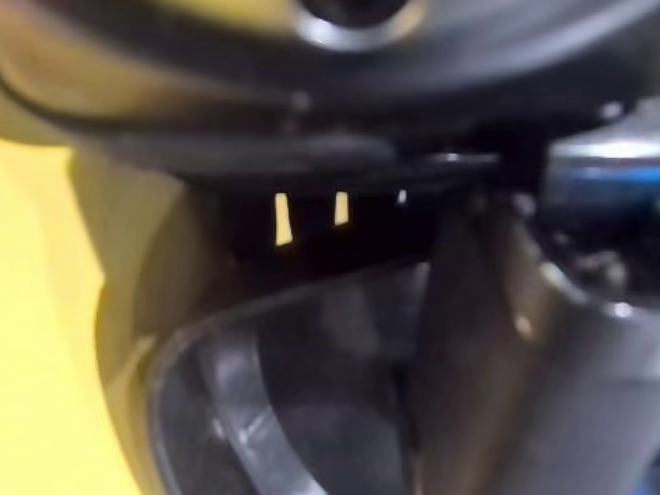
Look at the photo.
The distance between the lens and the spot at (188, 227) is 9.7 centimetres.
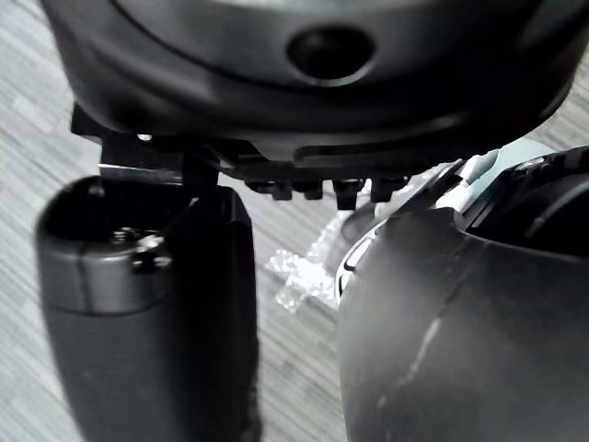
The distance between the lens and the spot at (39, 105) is 70.2 centimetres.
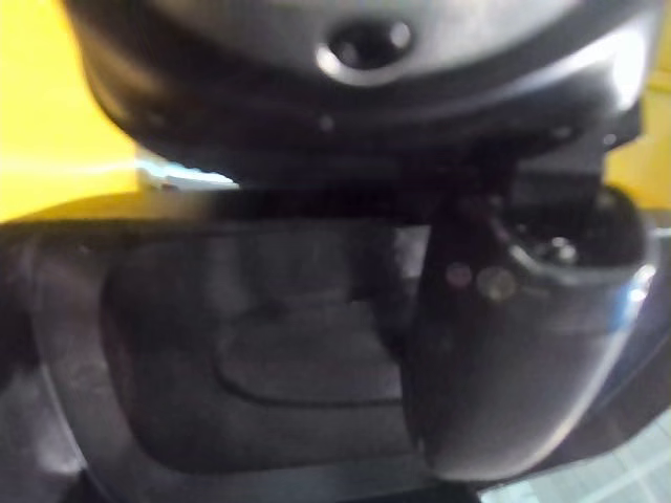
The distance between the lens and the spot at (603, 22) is 4.1 centimetres.
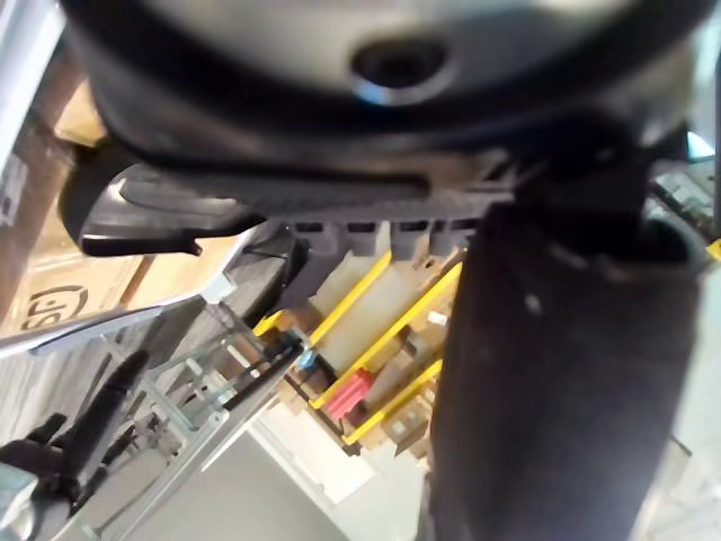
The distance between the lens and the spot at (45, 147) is 29.6 centimetres.
